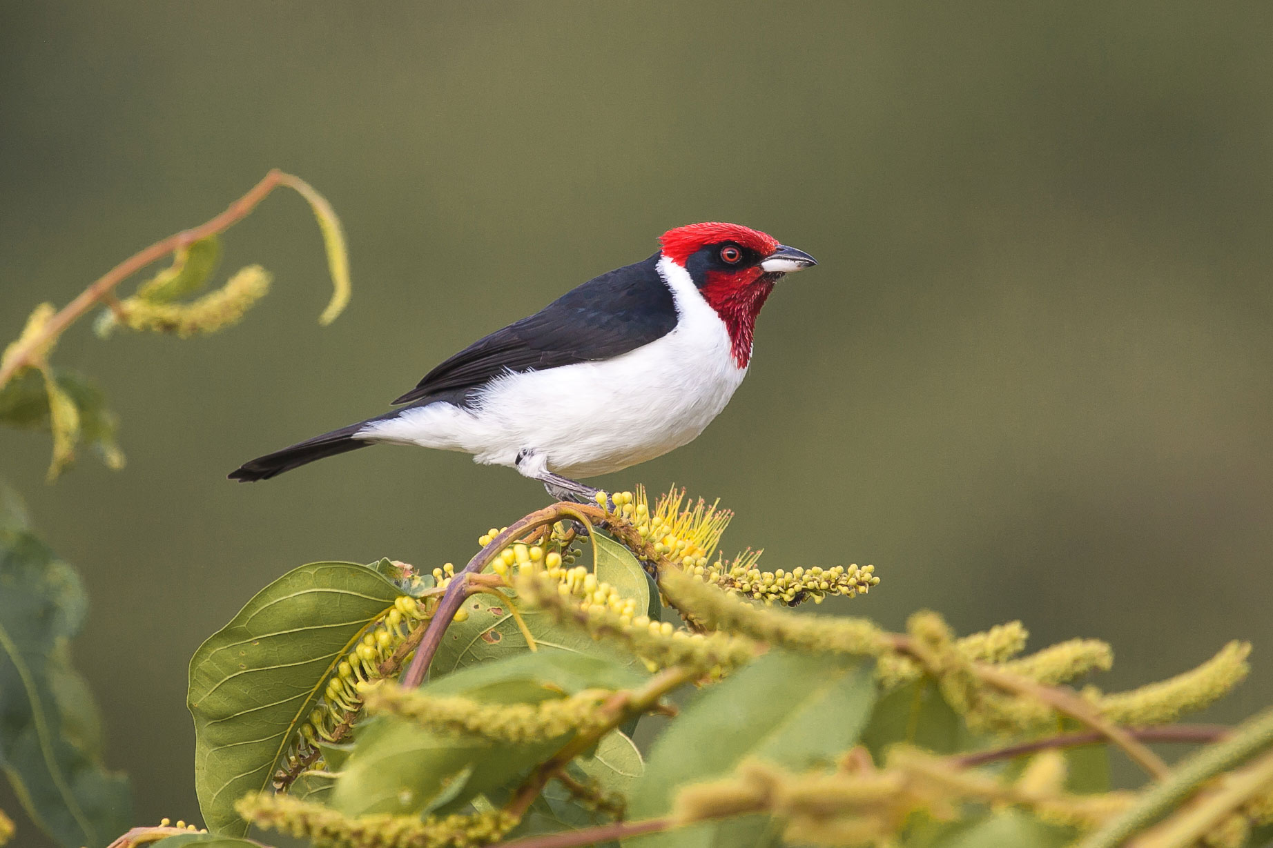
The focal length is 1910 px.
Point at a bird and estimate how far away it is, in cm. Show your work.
Pixel: (591, 370)
Edge pixels: (229, 477), (815, 263)
Size in pixels = √((815 - 229)² + (477 - 263)²) = 624 px
True size ≈ 16.0 cm
Depth = focal length · true size / size in pixels = 1910 · 16.0 / 624 = 49.0 cm
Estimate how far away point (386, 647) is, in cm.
25.1
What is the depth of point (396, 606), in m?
0.25
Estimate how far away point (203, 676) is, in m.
0.25
